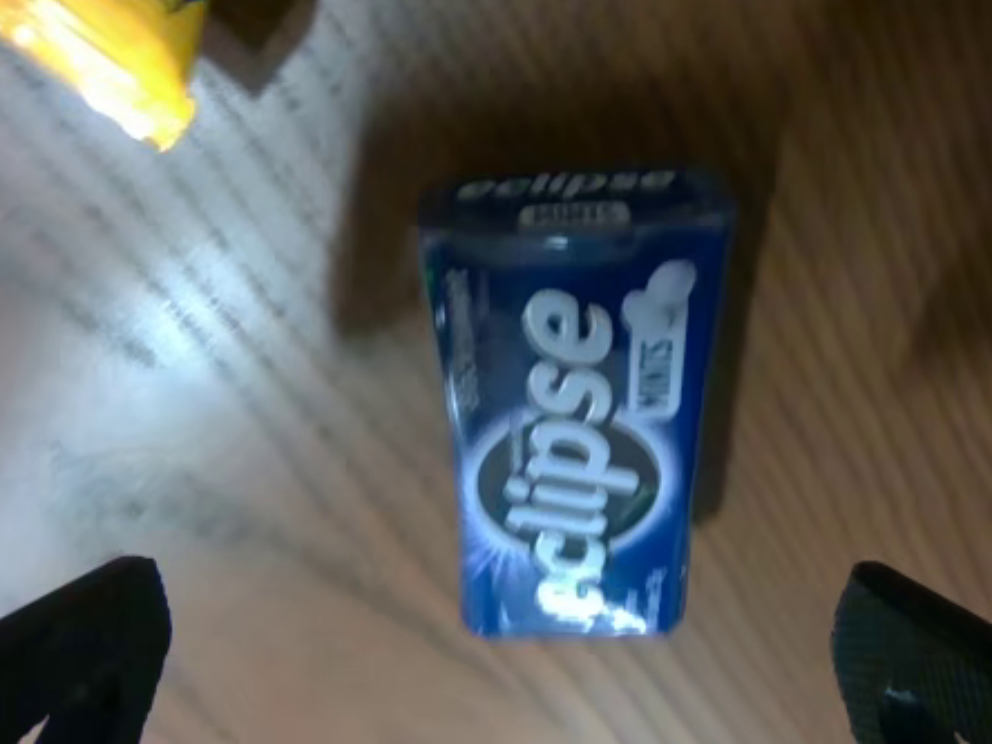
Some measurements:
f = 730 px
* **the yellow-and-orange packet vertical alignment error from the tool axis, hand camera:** Up by 71 millimeters.
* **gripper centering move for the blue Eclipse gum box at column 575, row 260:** Right by 10 millimeters; up by 43 millimeters.
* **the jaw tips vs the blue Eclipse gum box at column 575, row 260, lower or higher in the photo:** Lower.
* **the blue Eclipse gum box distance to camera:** 86 millimeters.
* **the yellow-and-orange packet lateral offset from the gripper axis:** Left by 38 millimeters.
